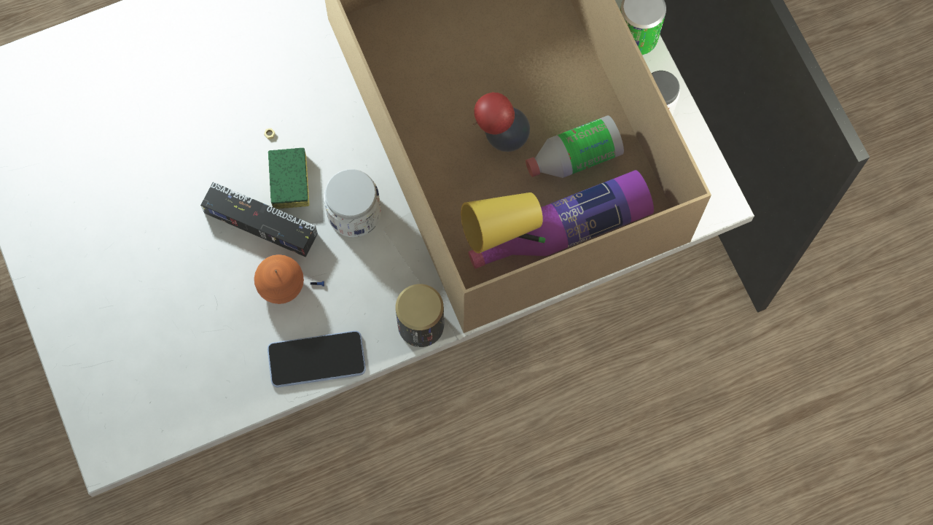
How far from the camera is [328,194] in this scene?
95.96 inches

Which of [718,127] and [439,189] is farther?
[718,127]

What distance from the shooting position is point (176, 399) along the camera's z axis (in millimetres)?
2432

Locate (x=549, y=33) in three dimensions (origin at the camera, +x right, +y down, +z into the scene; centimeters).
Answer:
(14.2, -38.8, 262.6)

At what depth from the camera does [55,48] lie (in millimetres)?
2616

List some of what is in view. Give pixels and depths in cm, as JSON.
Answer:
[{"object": "can", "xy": [420, 315], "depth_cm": 236.2}, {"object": "box", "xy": [259, 219], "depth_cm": 248.1}]

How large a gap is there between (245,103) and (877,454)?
4.950 ft

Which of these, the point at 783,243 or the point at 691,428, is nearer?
the point at 783,243

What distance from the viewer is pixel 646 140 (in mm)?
2517

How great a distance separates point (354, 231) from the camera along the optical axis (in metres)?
2.483

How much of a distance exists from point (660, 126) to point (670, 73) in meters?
0.131

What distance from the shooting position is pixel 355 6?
2.621 meters

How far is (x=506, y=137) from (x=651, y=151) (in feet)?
0.777

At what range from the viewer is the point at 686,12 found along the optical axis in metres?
2.954

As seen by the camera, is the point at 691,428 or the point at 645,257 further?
the point at 691,428

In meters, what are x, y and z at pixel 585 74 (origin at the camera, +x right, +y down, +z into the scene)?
(0.201, -0.316, 2.603)

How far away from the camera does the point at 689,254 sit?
3.315 metres

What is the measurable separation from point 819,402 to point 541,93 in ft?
3.425
